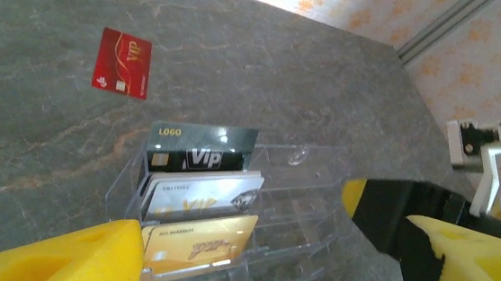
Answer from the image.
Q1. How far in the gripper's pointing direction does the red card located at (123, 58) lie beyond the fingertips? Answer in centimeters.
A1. approximately 29.2 centimeters

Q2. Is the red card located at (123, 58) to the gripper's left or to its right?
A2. left

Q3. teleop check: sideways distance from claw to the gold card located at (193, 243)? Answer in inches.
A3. 2.1 inches left

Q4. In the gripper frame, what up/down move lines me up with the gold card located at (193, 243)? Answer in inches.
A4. 5.0 inches down

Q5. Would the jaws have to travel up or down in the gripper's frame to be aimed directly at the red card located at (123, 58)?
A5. down

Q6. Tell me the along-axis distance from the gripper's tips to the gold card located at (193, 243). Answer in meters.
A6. approximately 0.115 meters

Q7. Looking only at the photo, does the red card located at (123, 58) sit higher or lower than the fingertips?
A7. higher

